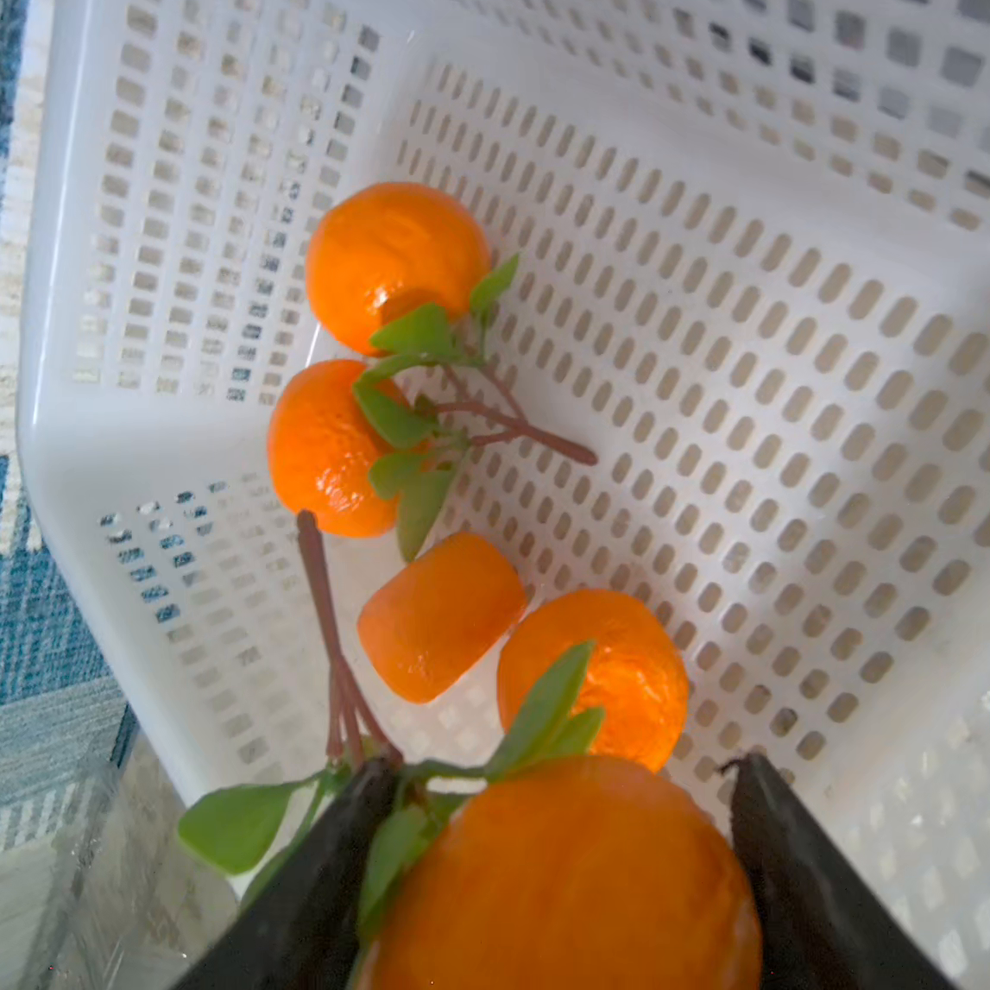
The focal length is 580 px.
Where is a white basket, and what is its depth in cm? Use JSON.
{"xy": [973, 398], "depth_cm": 15.0}
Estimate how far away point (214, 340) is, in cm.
25.5
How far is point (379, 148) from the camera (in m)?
0.249
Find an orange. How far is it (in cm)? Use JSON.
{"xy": [397, 247], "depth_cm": 18.0}
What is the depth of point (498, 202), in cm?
22.4
